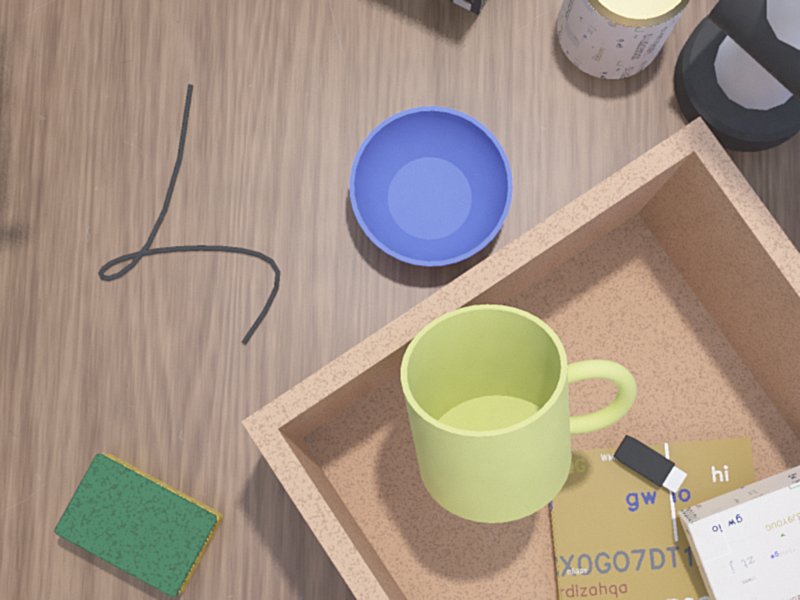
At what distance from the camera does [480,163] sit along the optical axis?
0.851 meters

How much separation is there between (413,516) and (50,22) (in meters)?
0.422

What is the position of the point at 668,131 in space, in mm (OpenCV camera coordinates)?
(184, -116, 870)

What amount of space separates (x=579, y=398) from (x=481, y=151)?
177 millimetres

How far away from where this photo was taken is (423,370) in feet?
2.264

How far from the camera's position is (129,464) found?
835 millimetres

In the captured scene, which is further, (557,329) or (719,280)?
(557,329)

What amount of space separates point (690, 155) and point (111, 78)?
40.6 cm

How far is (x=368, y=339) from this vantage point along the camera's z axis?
26.75 inches

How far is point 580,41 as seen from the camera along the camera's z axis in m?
0.830

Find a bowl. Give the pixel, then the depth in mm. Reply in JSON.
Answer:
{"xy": [431, 186], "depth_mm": 861}

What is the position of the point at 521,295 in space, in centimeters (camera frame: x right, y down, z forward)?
(8.2, -0.3, 85.2)

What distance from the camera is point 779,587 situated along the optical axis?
2.543 feet

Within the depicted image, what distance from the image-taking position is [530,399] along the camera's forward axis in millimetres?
729

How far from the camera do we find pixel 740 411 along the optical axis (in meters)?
0.841

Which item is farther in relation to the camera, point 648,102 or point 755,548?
point 648,102

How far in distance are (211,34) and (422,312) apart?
1.018 ft
